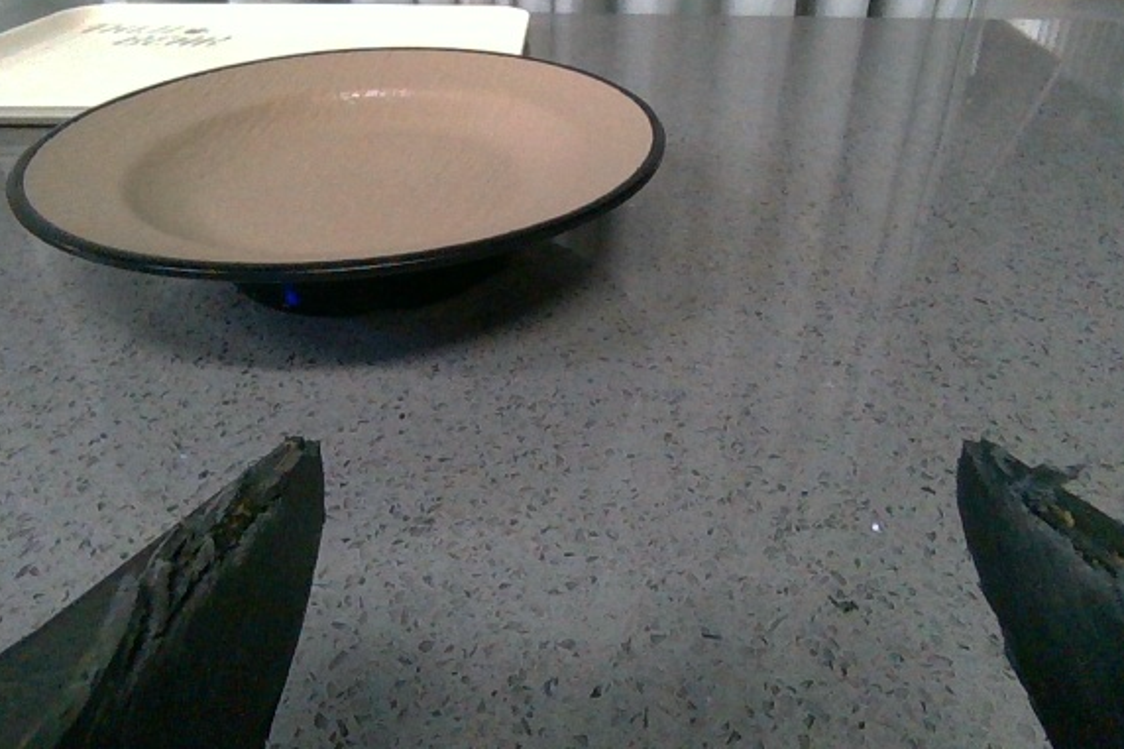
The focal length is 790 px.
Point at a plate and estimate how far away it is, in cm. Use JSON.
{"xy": [340, 154], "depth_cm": 34.2}
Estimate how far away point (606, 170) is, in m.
0.264
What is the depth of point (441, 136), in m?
0.350
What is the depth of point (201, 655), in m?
0.073
